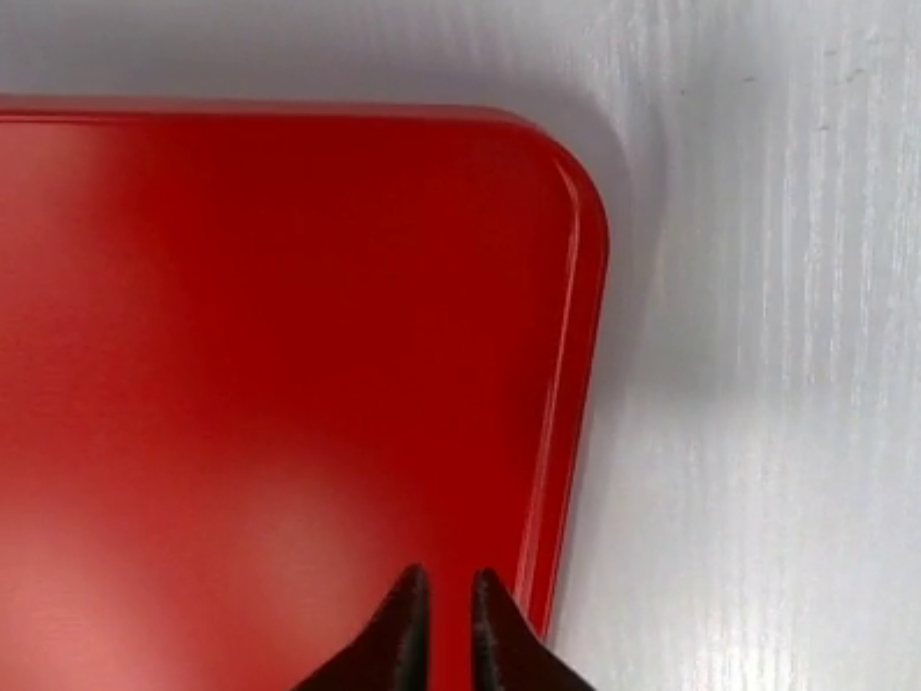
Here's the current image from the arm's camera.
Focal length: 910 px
Is the glossy round-cornered red lid positioned to the left or right of the gripper in this frame?
Options: right | left
left
How far to go forward till I'm level with the glossy round-cornered red lid?
Options: 0.03 metres | 0.02 metres | 0.01 metres
0.03 metres
